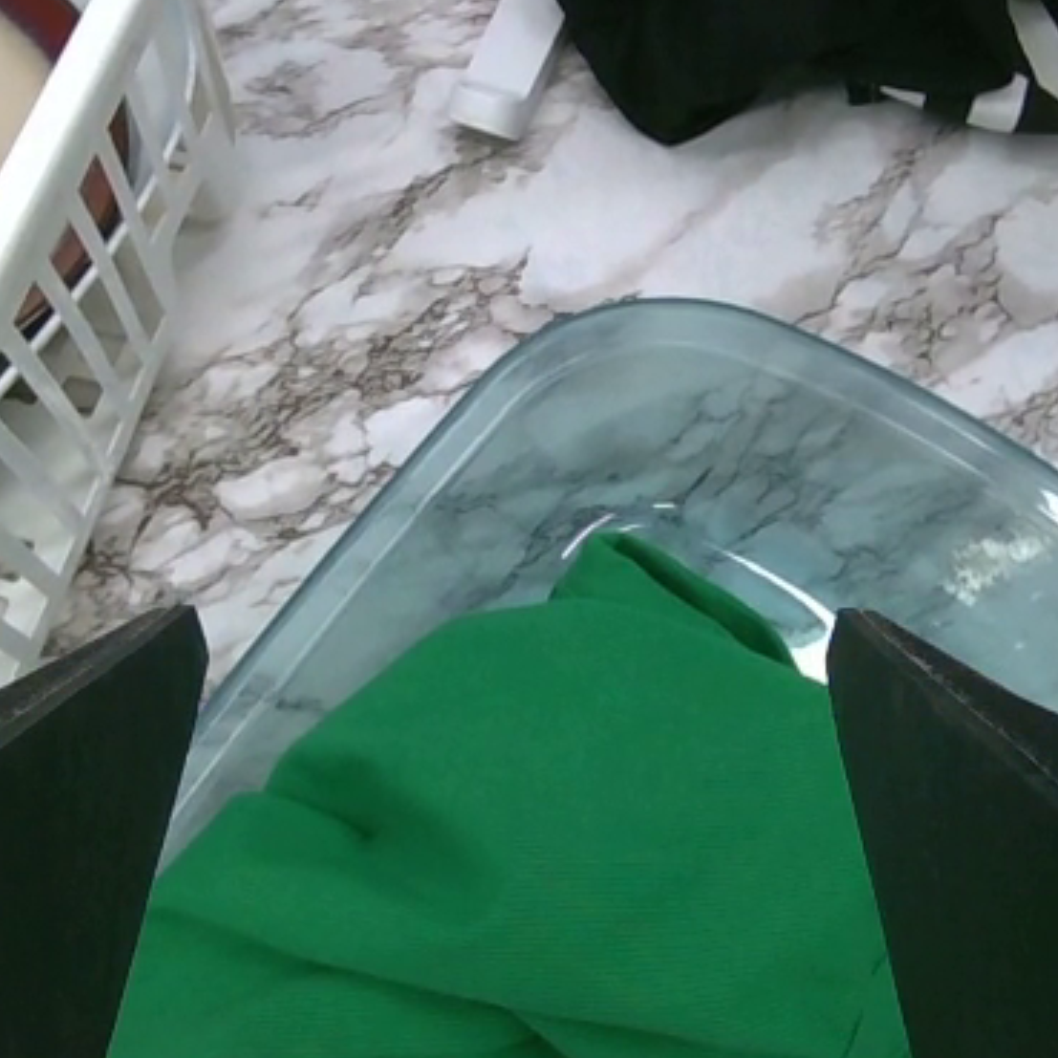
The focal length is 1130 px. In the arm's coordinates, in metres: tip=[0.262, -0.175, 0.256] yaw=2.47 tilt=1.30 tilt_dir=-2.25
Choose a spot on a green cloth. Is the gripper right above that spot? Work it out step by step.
Green cloth: pixel (537, 913)
Spot straight below the gripper: (522, 804)
Error right in the image ≈ 0.005 m
Error up in the image ≈ -0.025 m
Image right, in the arm's axes = (cos(yaw), sin(yaw)) = (cos(2.47), sin(2.47)) = (-0.783, 0.622)
Image up, in the arm's axes = (-sin(yaw), cos(yaw)) = (-0.622, -0.783)
Move = error right × image right + error up × image up = 0.005 × (-0.783, 0.622) + (-0.025) × (-0.622, -0.783) = (0.012, 0.023) m
Goal = tip + move = (0.262, -0.175) + (0.012, 0.023) = (0.274, -0.152) m
Distance to move = √(0.012² + 0.023²) = 0.026 m
Lined up (within 0.02 m)? 0.026 ≥ 0.02, so no
